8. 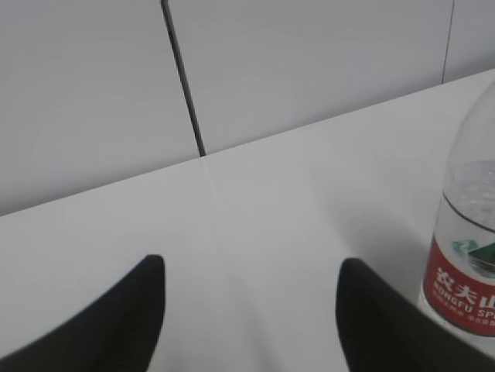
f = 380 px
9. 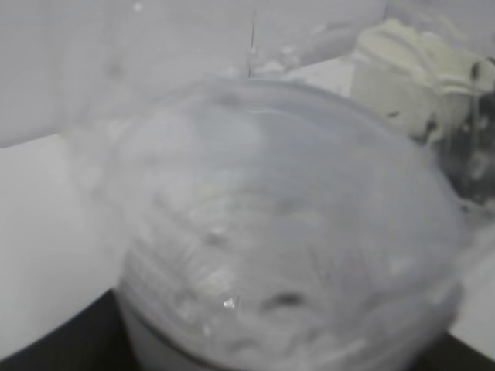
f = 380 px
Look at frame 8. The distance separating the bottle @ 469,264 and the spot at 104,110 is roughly 390 mm.
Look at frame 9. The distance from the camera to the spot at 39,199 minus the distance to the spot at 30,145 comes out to -58 mm.
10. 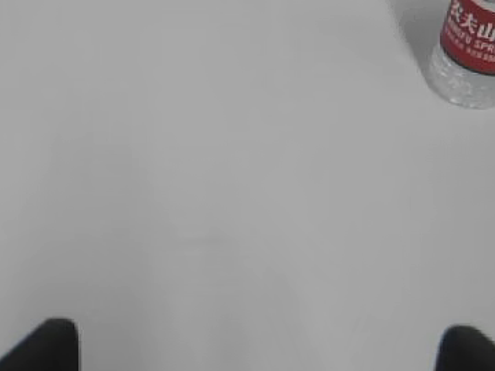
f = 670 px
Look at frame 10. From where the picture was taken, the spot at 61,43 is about 512 mm away.
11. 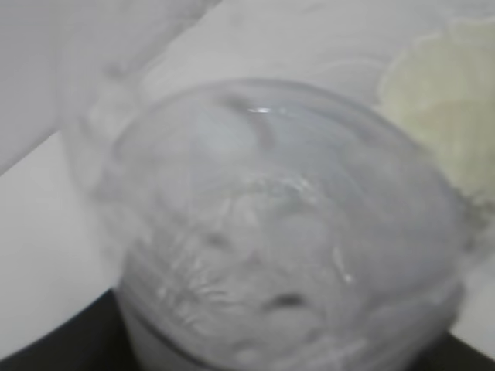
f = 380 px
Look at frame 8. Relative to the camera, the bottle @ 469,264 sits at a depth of 210 mm.
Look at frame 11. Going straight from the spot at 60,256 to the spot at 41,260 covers 17 mm.
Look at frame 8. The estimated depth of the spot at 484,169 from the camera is 187 mm.
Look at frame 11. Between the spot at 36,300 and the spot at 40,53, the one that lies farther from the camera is the spot at 40,53.
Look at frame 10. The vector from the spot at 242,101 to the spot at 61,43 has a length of 152 mm.
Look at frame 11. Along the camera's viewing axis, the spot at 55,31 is 334 mm out.
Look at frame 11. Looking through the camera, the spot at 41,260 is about 307 mm away.
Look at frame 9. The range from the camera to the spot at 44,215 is 280 mm.
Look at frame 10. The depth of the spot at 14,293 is 375 mm.
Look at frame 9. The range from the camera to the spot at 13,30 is 305 mm.
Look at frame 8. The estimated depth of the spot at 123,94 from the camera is 441 mm.
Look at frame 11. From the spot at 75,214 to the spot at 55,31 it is 160 mm.
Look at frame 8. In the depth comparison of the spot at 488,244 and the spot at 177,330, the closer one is the spot at 488,244.
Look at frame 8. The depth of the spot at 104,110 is 444 mm.
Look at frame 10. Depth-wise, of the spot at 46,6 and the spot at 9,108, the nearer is the spot at 9,108.
